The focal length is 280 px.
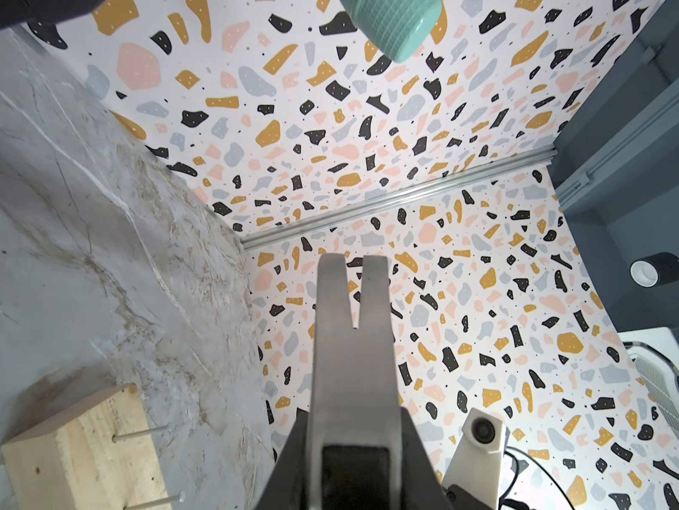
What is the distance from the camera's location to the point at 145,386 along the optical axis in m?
0.317

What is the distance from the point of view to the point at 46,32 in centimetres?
31.5

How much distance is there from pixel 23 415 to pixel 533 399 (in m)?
0.937

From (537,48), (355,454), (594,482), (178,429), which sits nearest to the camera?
(355,454)

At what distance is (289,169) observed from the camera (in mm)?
641

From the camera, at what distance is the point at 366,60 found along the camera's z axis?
46.6 centimetres

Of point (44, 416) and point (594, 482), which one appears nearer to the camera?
point (44, 416)

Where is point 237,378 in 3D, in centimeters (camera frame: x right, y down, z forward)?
(-19.7, 22.5, 54.6)

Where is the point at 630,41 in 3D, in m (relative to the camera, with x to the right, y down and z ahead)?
(0.602, -0.413, 0.611)

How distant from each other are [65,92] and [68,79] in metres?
0.020

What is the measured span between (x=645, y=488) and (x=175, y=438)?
1.068 m

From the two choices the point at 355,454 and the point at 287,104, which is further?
the point at 287,104

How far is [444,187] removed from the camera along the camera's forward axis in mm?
866

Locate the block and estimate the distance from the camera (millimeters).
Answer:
(81,460), 195 millimeters

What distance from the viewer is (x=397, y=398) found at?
0.068 meters

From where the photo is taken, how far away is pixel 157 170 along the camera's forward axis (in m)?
0.461

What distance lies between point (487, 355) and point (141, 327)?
779 mm

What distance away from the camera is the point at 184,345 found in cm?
40.6
